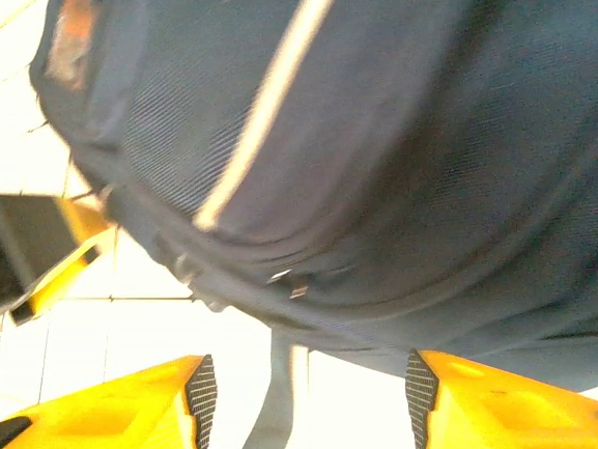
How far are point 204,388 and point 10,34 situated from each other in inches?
27.71

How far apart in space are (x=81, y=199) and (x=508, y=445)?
427 mm

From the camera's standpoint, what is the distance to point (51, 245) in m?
0.237

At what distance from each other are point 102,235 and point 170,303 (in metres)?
0.072

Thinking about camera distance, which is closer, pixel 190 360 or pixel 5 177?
pixel 190 360

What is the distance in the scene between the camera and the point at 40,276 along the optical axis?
0.228 meters

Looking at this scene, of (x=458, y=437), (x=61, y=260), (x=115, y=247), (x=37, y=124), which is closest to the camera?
(x=458, y=437)

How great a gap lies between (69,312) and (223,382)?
201 mm

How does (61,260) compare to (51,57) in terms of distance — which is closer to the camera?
(61,260)

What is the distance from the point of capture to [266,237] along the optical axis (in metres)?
0.129

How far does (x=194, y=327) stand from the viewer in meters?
0.288

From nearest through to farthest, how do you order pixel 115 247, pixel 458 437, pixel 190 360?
pixel 458 437 < pixel 190 360 < pixel 115 247

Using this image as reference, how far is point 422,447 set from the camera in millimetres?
83

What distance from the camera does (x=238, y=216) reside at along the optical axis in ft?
0.431

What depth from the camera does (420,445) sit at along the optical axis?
8.4 cm

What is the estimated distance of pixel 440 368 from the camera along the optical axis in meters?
0.078

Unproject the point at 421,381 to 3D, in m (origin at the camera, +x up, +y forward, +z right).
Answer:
(-0.032, 0.083, 0.025)

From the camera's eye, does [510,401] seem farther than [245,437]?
No

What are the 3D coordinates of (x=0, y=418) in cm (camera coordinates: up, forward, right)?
(-19.8, 41.6, -30.4)

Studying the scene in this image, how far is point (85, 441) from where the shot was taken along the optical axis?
0.059 m

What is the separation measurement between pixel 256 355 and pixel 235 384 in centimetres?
2.4

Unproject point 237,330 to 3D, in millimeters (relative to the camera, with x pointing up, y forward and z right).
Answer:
(-69, 266, -40)

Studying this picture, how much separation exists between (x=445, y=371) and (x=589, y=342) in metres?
0.097
